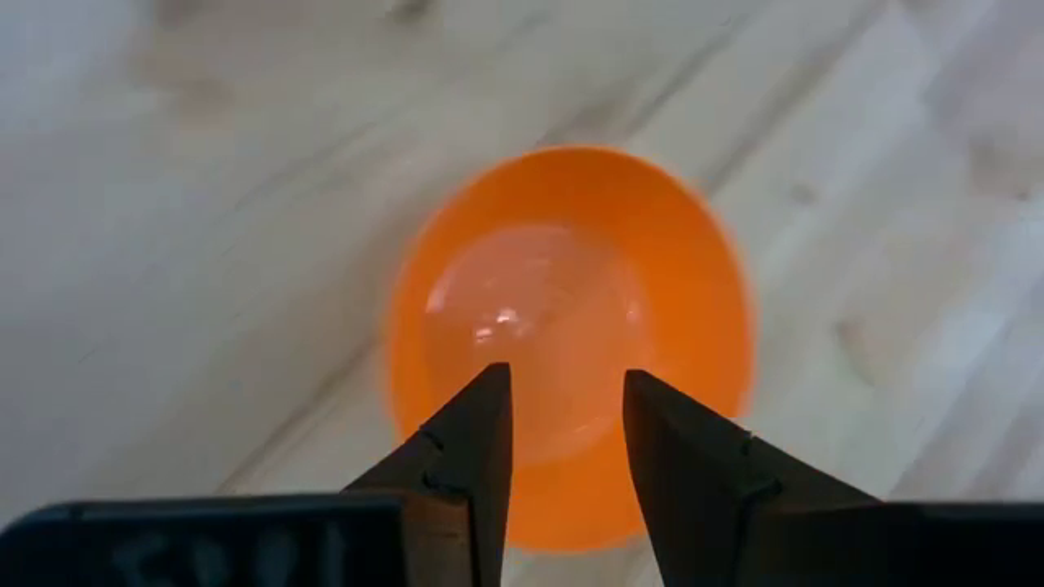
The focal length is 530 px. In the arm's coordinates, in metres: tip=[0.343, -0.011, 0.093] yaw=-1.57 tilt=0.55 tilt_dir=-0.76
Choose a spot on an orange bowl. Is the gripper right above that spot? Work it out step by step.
Orange bowl: pixel (571, 278)
Going straight down, the gripper lands at: (467, 362)
Error right in the image ≈ 0.039 m
Error up in the image ≈ 0.031 m
Image right, in the arm's axes = (cos(yaw), sin(yaw)) = (cos(-1.57), sin(-1.57)) = (0.001, -1.000)
Image up, in the arm's axes = (-sin(yaw), cos(yaw)) = (1.000, 0.001)
Move = error right * image right + error up * image up = 0.039 * (0.001, -1.000) + 0.031 * (1.000, 0.001) = (0.031, -0.039) m
Target = tip + move = (0.343, -0.011) + (0.031, -0.039) = (0.374, -0.050) m
Length of the move = sqrt(0.031^2 + (-0.039)^2) = 0.050 m
Lined up (within 0.02 m)? 0.050 >= 0.02, so no
